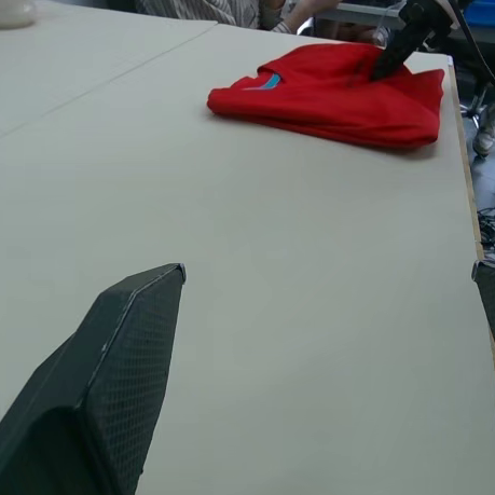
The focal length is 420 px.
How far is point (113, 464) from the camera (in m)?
0.061
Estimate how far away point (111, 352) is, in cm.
6.3
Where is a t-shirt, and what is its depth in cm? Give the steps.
Pixel: (317, 91)
Edges: (255, 76), (439, 107)
Apparent span = √((439 - 255)² + (107 - 76)²) = 187 px
Physical span ≈ 22.0 cm
Distance from the camera = focal length × physical span / apparent span = 420 × 22.0 / 187 = 49.4 cm
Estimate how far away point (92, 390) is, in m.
0.058
